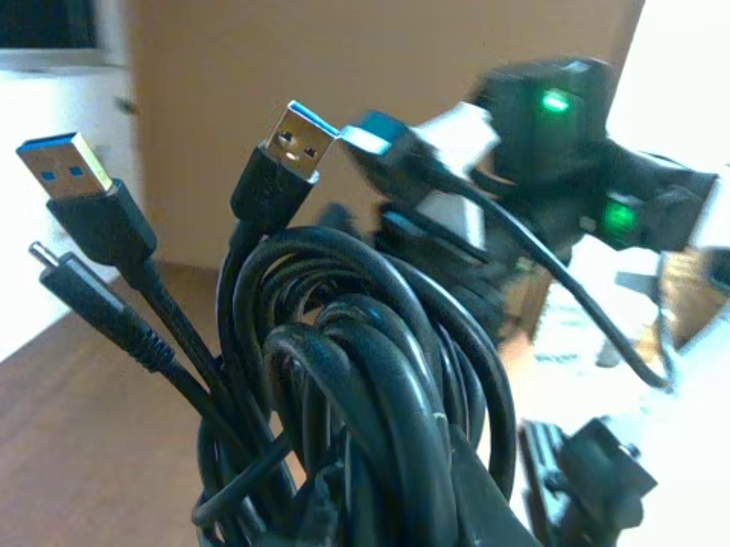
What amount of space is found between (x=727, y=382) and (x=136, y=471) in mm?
622

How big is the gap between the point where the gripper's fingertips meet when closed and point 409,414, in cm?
2.4

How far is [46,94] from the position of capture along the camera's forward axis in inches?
29.30

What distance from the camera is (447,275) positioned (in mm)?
242

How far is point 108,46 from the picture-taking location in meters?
0.924

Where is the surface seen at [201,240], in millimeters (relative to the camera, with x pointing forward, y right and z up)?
(1048, -332, 67)

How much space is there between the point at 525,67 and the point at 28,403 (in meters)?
0.703

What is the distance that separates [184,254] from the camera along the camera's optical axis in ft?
3.499

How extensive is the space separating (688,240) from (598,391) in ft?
6.865

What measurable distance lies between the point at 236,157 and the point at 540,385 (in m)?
0.695

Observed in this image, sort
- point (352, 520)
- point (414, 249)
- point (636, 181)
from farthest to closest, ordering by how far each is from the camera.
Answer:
point (636, 181) > point (414, 249) > point (352, 520)

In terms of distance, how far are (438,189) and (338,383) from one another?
0.606ft

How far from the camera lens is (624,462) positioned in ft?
1.437

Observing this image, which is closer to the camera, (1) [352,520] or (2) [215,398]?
(1) [352,520]

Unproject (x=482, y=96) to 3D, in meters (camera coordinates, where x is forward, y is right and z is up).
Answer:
(0.286, 0.070, 0.105)

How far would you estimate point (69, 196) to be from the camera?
0.113 metres

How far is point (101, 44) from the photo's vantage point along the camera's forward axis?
3.030ft

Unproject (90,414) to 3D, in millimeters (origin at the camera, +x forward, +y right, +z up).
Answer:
(656, -346, -178)

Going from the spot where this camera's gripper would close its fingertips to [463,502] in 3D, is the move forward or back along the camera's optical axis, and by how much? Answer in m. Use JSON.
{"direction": "back", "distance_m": 0.031}

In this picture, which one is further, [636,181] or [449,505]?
[636,181]

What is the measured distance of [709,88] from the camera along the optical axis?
146.6cm

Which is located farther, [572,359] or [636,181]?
[572,359]

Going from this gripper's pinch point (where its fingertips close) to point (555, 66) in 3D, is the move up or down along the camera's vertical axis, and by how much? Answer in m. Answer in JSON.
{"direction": "up", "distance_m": 0.155}

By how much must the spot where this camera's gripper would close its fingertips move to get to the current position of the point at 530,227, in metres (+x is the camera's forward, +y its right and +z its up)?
(0.200, 0.093, 0.062)

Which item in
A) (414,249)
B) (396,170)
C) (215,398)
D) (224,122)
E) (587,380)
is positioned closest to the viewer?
(215,398)

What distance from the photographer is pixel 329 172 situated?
3.117ft

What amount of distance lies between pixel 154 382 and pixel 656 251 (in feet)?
2.173
